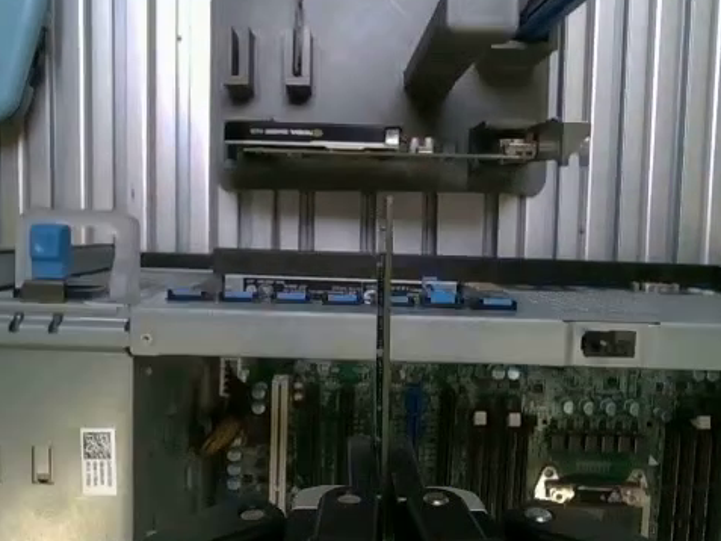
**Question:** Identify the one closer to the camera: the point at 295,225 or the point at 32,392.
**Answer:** the point at 32,392

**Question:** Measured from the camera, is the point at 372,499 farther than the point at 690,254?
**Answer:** no

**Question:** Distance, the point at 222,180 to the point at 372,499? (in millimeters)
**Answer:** 295 millimeters

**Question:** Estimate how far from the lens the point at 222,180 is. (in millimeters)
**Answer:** 373 millimeters

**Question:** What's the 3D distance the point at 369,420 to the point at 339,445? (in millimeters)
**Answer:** 24 millimeters

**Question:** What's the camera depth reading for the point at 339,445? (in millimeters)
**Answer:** 368 millimeters

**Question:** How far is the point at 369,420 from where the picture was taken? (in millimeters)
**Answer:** 369 millimeters

